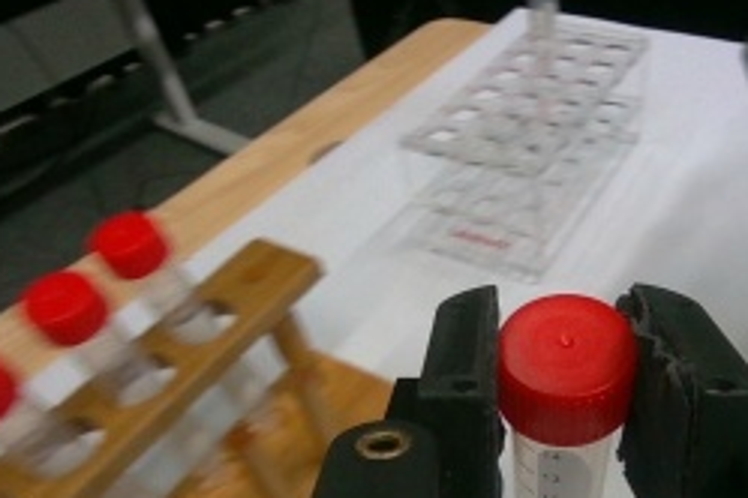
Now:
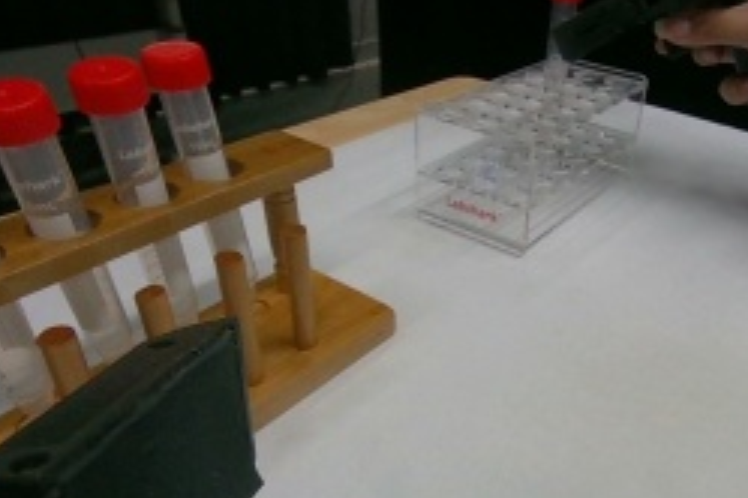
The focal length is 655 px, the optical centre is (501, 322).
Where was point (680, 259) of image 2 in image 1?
[709, 252]
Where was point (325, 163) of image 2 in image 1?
[316, 275]
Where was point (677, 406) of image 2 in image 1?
hidden
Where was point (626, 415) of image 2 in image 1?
hidden
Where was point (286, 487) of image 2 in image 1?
out of view
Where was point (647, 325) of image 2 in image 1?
hidden
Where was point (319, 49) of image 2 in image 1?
out of view
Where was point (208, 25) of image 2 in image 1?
out of view
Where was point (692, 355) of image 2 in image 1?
hidden
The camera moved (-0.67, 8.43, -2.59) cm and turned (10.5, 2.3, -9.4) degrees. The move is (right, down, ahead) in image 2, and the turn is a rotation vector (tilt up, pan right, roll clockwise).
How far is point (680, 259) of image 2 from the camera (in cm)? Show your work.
Match in image 1: (709, 252)
Lens distortion: small
With the camera's turn undone = (709, 252) rotated by (-10.5, -2.3, 9.4) degrees = (680, 404)
Disparity in y = 404 - 259 = 145 px
Pixels from centre = 404 - 322 = 82 px
Depth = (focal length * move down - pixels from centre * move ahead) / disparity = (655 * 8.43 - 82 * (-2.59)) / 145 = (5521.65 - (-212.38)) / 145 = 5734.03 / 145 = 39.5 cm
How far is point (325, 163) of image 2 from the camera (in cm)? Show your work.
Match in image 1: (316, 275)
Lens distortion: small
With the camera's turn undone = (316, 275) rotated by (-10.5, -2.3, 9.4) degrees = (288, 363)
Disparity in y = 363 - 163 = 200 px
Pixels from centre = 363 - 322 = 41 px
Depth = (focal length * move down - pixels from centre * move ahead) / disparity = (655 * 8.43 - 41 * (-2.59)) / 200 = (5521.65 - (-106.19)) / 200 = 5627.84 / 200 = 28.1 cm
